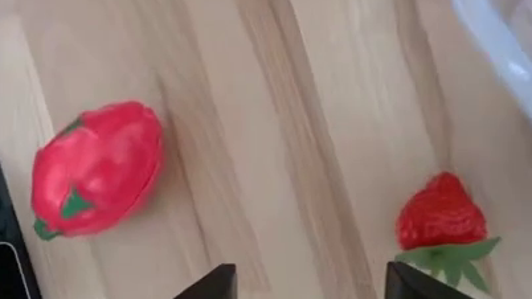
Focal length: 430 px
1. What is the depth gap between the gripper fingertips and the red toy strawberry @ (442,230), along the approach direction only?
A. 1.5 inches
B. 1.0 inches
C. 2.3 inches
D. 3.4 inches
A
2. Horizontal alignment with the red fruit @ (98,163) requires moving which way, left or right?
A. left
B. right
A
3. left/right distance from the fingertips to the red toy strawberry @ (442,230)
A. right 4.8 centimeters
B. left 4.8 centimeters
A
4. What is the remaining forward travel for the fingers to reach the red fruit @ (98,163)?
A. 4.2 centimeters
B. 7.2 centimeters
B
